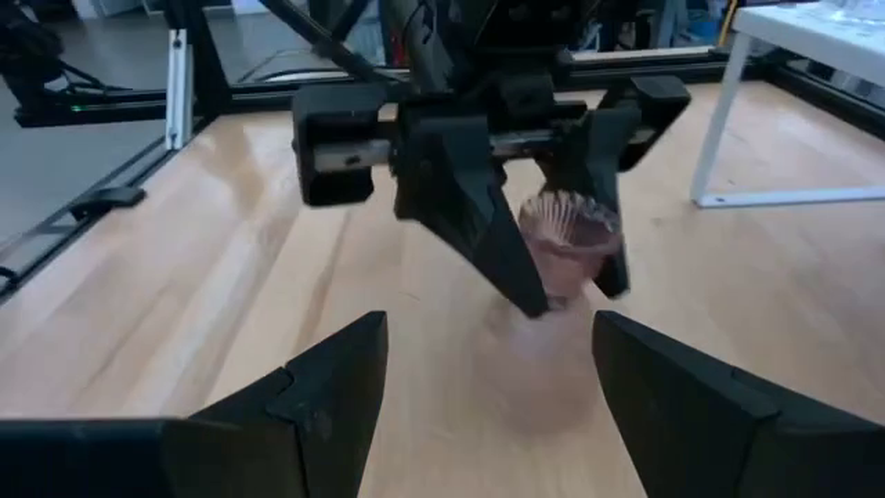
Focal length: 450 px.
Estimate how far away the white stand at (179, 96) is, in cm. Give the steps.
Physical size ≈ 14.8 cm
Edges: (178, 149), (181, 30)
Size in pixels = √((181 − 178)² + (149 − 30)²) = 119 px
Distance from the camera = focal length × physical size / size in pixels = 450 × 14.8 / 119 = 56.0 cm
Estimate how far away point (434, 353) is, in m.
0.251
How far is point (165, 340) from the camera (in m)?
0.272
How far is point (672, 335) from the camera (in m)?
0.249
